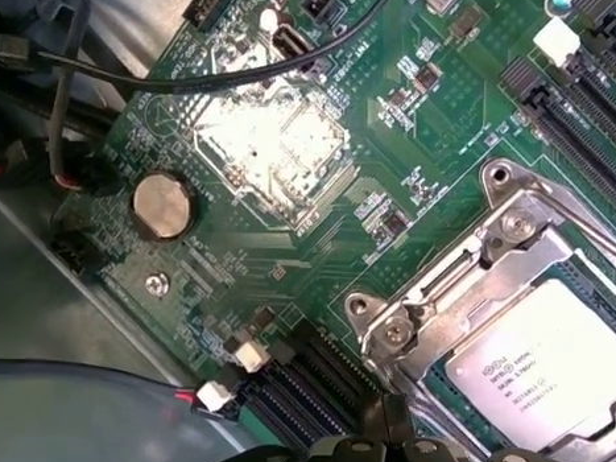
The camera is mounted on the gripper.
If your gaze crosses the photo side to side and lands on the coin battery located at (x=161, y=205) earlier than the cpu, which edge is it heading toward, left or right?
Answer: right
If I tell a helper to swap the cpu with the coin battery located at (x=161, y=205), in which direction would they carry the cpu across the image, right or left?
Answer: left
